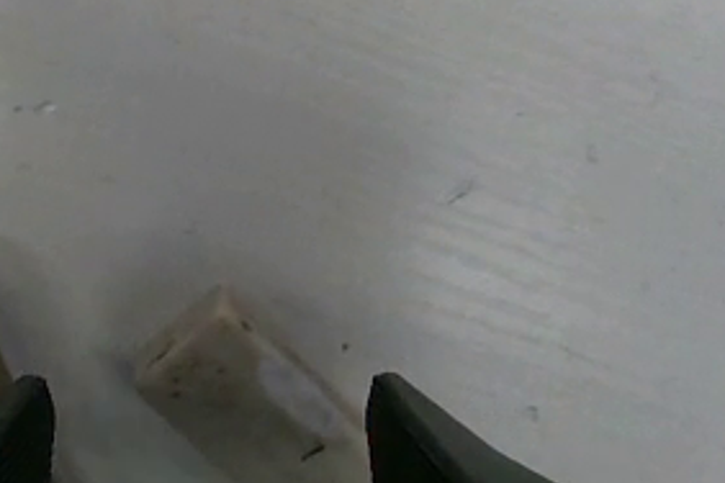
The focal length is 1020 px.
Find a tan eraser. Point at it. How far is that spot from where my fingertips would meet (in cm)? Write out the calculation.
Where the fingertips would meet: pixel (208, 373), depth ≈ 14.9 cm
Tan eraser: pixel (237, 386), depth ≈ 15.7 cm
Forward = object depth - fingertip depth = 15.7 - 14.9 = 0.8 cm
Right of the fingertips ≈ 0.4 cm
Down from the fingertips ≈ 0.3 cm
Straight-line distance = √(forward² + right² + down²) = √(0.8² + 0.4² + 0.3²) = 0.9 cm
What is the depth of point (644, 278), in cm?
16.2
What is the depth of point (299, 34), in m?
0.148
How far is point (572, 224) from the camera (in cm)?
15.9
